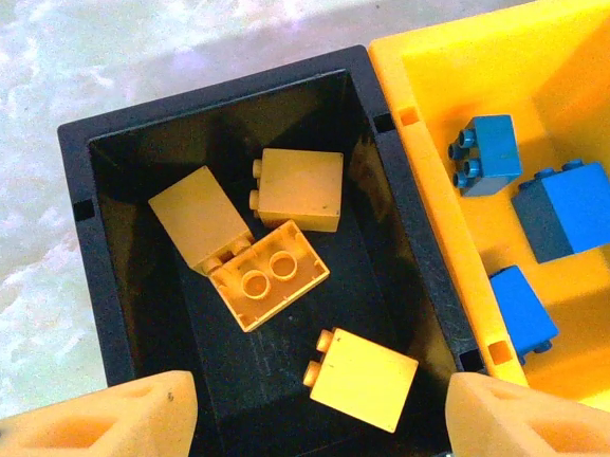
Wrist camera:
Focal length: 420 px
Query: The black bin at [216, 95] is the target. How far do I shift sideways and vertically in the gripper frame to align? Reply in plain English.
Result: To line the gripper up with the black bin at [216, 95] in its own frame, it should move 0.040 metres to the left and 0.043 metres up.
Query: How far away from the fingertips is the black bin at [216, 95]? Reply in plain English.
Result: Straight-line range from the fingertips to the black bin at [216, 95]: 0.109 metres.
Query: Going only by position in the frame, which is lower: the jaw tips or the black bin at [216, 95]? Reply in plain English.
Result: In the frame, the jaw tips appear lower than the black bin at [216, 95].
